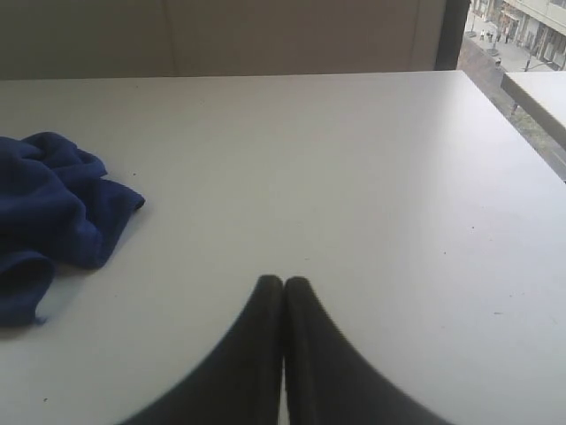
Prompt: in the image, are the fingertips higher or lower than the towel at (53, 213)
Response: Lower.

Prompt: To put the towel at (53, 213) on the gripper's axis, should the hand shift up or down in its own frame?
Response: Down.

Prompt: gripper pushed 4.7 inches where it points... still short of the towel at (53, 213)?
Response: Yep.

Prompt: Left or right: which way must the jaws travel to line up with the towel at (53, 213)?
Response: Left.

